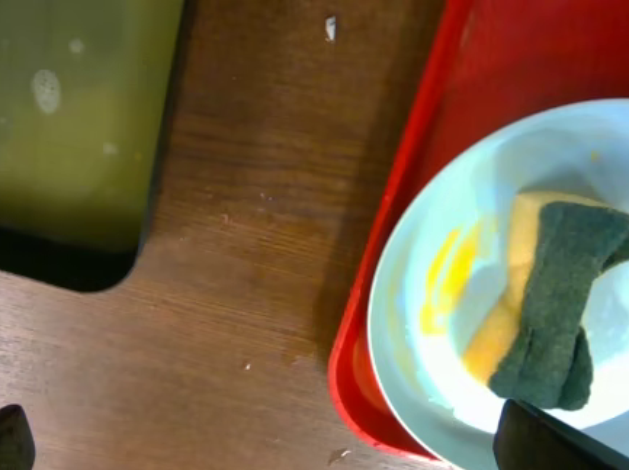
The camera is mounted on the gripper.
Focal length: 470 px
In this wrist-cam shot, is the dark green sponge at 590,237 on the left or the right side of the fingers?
right
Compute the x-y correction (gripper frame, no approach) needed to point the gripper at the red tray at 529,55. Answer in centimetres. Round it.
right: 11 and up: 6
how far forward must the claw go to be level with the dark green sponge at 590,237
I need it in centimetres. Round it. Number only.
10
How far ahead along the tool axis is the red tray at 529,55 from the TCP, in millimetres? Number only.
149
